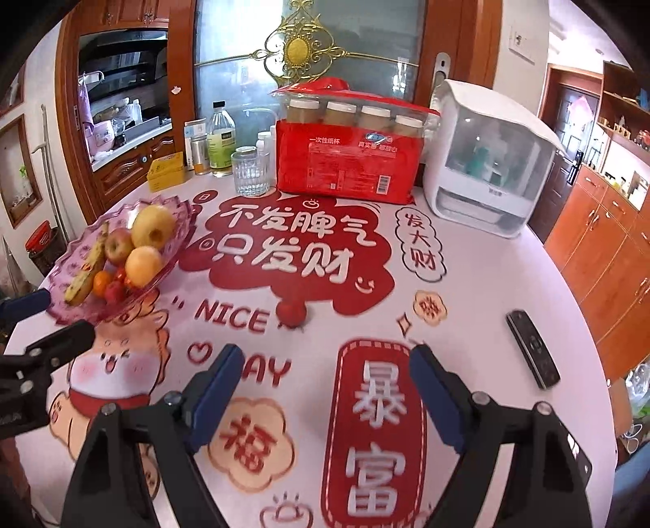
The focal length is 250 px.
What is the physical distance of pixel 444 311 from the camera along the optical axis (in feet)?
0.992

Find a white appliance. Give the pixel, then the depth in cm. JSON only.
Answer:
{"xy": [487, 162], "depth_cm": 36.6}

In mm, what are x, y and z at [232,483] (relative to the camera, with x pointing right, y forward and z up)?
(-81, 148, -175)

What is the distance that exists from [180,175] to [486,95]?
705 millimetres

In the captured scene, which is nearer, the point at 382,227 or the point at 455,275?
the point at 455,275

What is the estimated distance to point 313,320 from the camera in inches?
11.04

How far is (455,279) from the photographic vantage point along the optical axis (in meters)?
0.348

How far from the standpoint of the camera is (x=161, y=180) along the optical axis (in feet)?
1.613

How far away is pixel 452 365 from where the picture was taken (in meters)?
0.246

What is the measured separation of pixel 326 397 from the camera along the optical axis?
0.715ft

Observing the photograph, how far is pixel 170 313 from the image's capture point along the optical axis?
265mm

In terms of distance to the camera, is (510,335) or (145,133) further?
(145,133)

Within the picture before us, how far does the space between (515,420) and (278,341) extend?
233mm

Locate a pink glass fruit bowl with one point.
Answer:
[178, 210]

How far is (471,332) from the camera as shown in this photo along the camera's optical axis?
28.0 cm

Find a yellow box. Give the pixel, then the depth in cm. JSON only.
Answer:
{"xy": [165, 178], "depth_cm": 49.4}

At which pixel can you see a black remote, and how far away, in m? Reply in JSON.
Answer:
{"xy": [531, 349], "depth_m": 0.240}

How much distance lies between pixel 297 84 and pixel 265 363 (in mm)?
474

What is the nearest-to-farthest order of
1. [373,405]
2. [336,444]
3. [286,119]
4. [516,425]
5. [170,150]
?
1. [516,425]
2. [336,444]
3. [373,405]
4. [286,119]
5. [170,150]

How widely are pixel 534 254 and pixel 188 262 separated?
0.699 m

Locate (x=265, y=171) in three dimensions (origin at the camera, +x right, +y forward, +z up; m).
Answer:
(-0.124, 0.468, 0.224)
